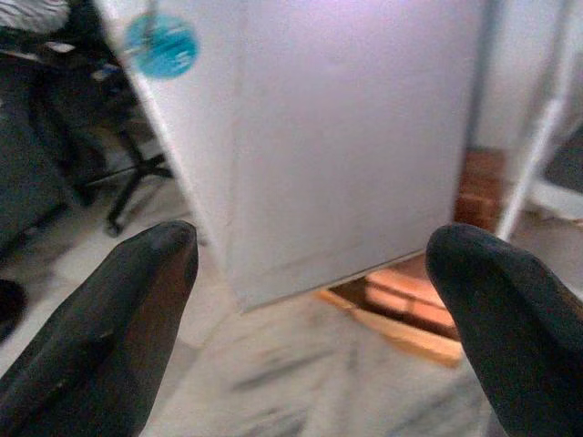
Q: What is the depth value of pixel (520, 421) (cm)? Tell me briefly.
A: Pixel (520, 421) is at a depth of 6.9 centimetres.
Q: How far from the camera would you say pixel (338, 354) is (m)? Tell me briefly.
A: Seen from the camera, pixel (338, 354) lies at a depth of 0.842 metres.
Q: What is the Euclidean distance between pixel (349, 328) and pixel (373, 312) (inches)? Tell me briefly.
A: The distance separating pixel (349, 328) and pixel (373, 312) is roughly 3.0 inches.
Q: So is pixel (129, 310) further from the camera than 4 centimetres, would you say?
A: yes
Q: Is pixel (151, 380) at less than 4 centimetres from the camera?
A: no
